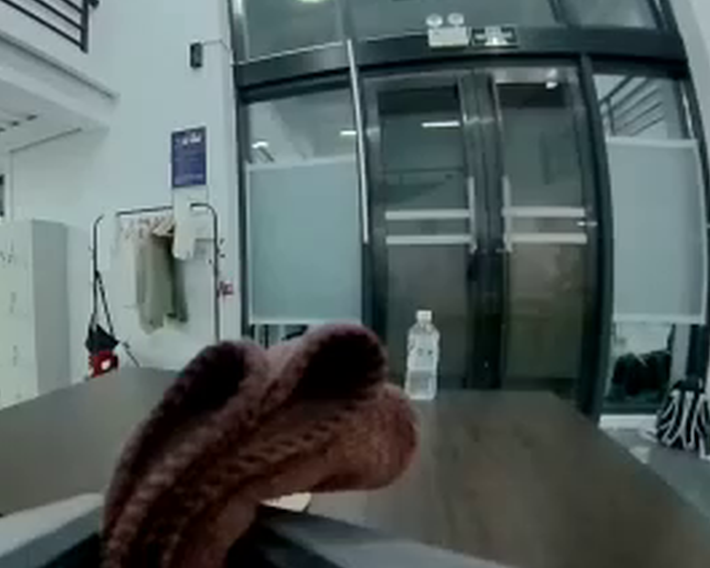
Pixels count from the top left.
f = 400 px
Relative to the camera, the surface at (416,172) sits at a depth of 3.0 m.
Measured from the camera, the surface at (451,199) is 3.0 m away.
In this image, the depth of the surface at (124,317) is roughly 2.7 m.
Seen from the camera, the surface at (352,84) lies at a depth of 3.0 m.
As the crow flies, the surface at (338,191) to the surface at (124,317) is 1.9 m.
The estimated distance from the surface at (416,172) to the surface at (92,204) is 2.6 m.
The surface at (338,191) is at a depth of 3.1 m.
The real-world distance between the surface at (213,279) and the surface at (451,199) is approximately 1.8 m.
